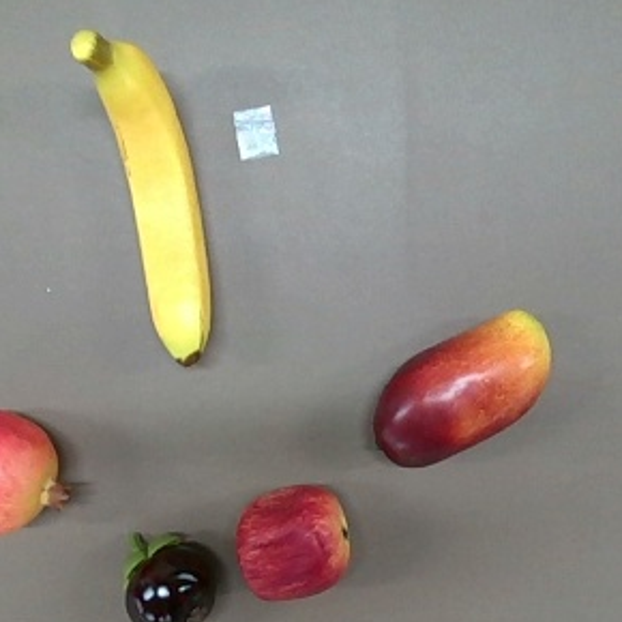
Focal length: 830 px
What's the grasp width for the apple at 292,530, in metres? Roughly 0.068 m
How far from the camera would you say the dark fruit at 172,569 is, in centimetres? Roughly 52.6 cm
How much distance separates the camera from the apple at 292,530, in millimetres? Roughly 501 mm
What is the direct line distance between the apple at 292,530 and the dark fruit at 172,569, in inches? Roughly 3.3 in
